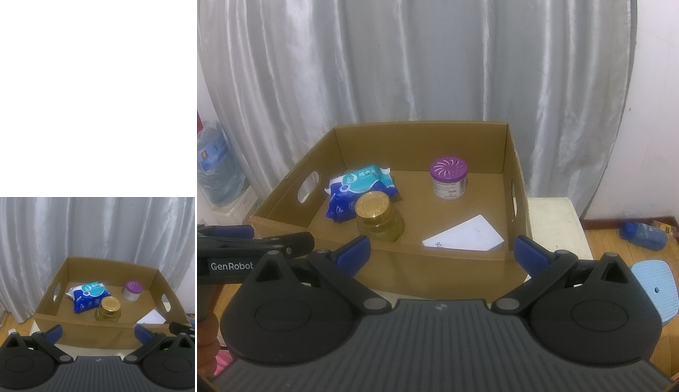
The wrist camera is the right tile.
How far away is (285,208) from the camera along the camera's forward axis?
0.27 meters

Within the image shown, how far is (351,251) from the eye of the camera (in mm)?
106

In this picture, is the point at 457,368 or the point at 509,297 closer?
the point at 457,368

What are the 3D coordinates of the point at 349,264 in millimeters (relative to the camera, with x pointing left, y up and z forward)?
(49, -33, 101)

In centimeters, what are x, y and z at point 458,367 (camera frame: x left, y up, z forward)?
(-0.2, -3.6, 3.7)

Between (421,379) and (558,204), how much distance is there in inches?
16.90

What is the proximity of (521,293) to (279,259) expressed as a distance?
0.09 m

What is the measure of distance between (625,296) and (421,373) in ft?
0.21

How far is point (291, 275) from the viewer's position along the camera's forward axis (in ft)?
0.21

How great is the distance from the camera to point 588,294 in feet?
0.18

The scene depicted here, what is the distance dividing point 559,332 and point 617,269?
0.05m

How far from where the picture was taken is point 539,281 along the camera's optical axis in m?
0.07

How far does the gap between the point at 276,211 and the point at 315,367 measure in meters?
0.30

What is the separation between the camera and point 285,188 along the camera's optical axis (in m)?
0.27

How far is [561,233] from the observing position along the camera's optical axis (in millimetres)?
348

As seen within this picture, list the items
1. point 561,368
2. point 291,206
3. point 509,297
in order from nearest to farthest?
point 561,368, point 509,297, point 291,206

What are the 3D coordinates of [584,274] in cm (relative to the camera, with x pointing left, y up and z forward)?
(-5.8, -3.3, 8.0)

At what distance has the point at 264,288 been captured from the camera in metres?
0.05

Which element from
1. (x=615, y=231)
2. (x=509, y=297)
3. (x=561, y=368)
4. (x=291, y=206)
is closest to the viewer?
(x=561, y=368)

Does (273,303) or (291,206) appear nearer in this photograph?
(273,303)

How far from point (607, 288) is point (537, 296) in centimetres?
2.5

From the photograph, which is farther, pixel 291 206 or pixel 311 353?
pixel 291 206

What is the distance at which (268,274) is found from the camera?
0.07 metres
